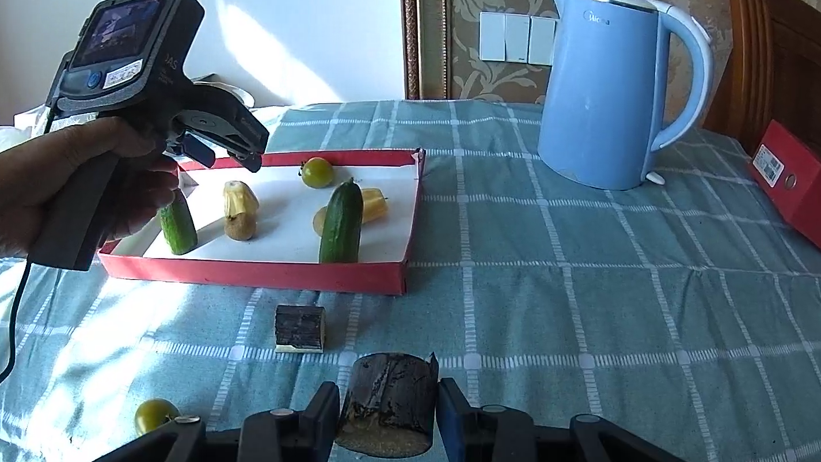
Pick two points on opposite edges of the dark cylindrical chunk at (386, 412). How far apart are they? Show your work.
Actual size ≈ 3.4 cm
Edges: (382, 458), (392, 353)
Size in the image = √((392 - 382)² + (458 - 353)²) = 105 px
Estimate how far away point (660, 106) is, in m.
0.39
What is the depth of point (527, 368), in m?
0.29
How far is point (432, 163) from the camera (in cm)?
50.2
